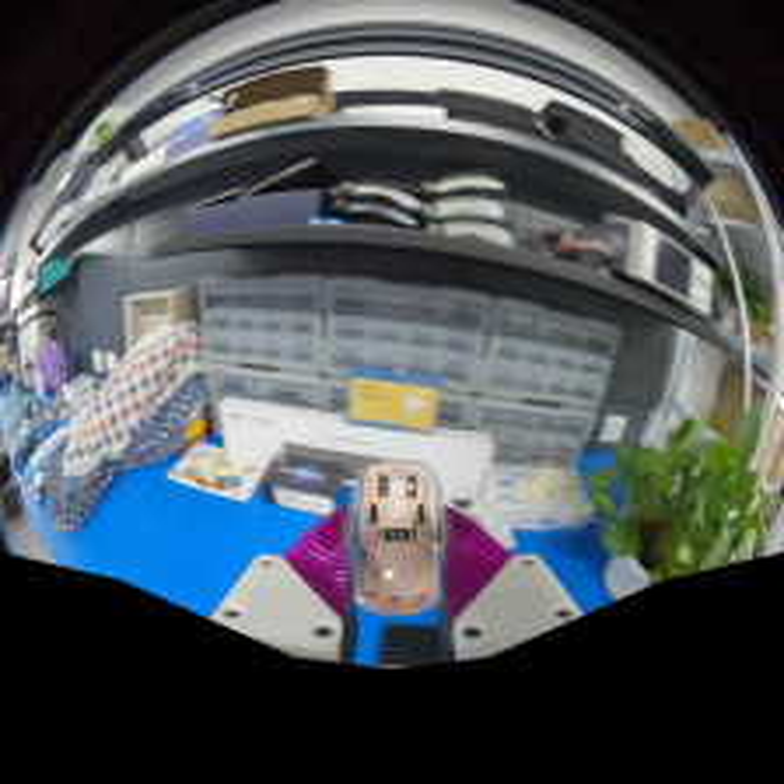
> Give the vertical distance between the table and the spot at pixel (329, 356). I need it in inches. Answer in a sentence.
It's 9.5 inches up.
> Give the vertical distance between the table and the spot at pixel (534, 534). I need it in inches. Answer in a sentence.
It's 0.0 inches up.
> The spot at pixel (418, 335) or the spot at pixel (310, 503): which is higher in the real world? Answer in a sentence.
The spot at pixel (418, 335) is higher.
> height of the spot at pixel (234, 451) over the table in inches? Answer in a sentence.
It's 1.2 inches up.
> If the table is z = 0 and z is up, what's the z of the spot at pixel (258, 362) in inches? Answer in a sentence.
Its height is 8.4 inches.
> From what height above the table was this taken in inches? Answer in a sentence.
The camera is at 16.3 inches.
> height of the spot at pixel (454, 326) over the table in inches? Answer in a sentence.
It's 12.8 inches up.
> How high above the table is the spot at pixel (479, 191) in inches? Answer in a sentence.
It's 22.1 inches up.
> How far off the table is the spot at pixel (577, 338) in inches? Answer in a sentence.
It's 13.5 inches up.
